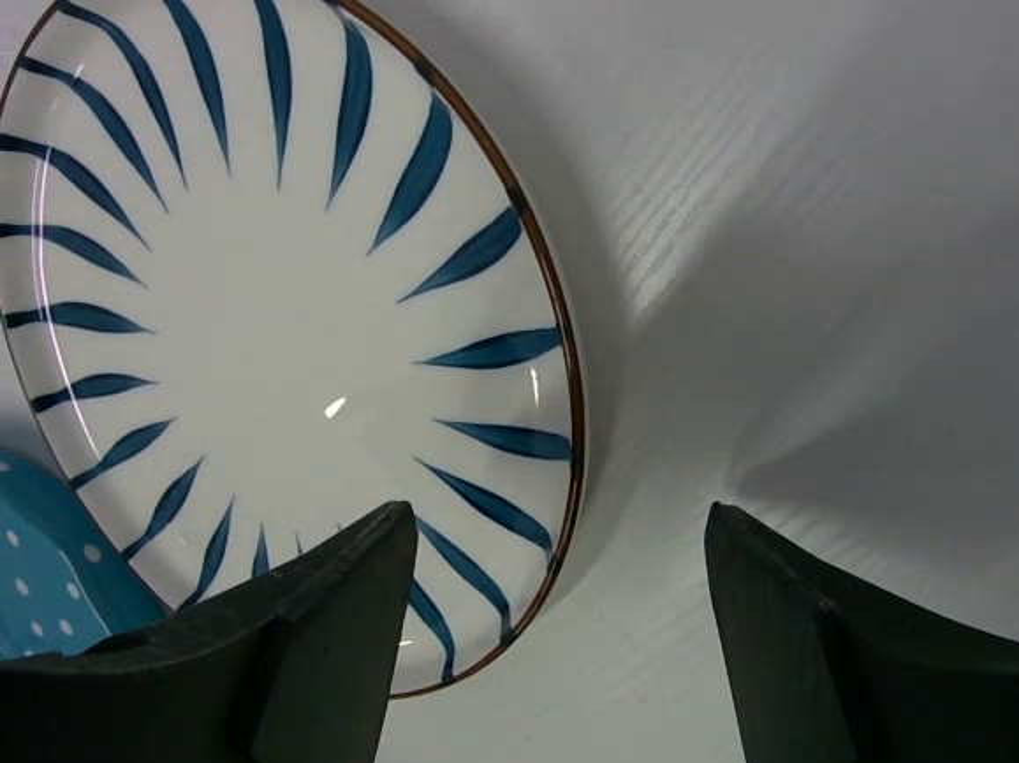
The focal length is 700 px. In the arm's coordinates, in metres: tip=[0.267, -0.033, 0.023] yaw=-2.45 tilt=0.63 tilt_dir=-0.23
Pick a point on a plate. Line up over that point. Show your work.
Plate: at (287, 320)
Where the gripper would land: (580, 490)
Offset right in the image ≈ -0.088 m
Offset up in the image ≈ 0.031 m
Image right, in the arm's axes = (cos(yaw), sin(yaw)) = (cos(-2.45), sin(-2.45)) = (-0.770, -0.638)
Image up, in the arm's axes = (-sin(yaw), cos(yaw)) = (0.638, -0.770)
Move = offset right × image right + offset up × image up = -0.088 × (-0.770, -0.638) + 0.031 × (0.638, -0.770) = (0.088, 0.032) m
Target = tip + move = (0.267, -0.033) + (0.088, 0.032) = (0.355, -0.001) m
Distance to move = √(0.088² + 0.032²) = 0.094 m
Lined up before moving (within 0.02 m)? 0.094 ≥ 0.02, so no
